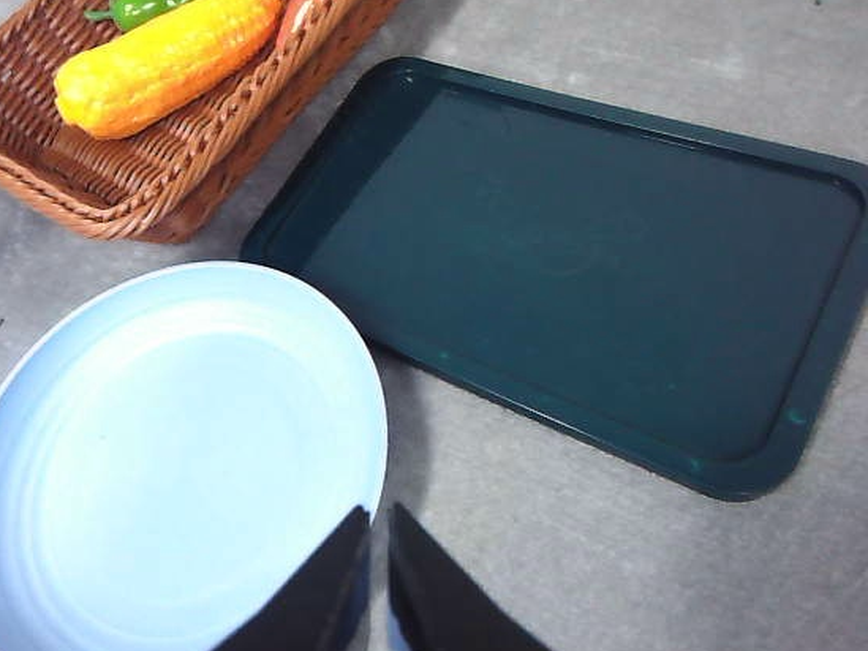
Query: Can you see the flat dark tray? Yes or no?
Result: yes
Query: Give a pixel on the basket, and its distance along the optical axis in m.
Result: (92, 176), 0.407 m
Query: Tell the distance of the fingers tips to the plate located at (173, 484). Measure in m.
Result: 0.221 m
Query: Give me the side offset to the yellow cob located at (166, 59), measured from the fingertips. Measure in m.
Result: left 0.113 m
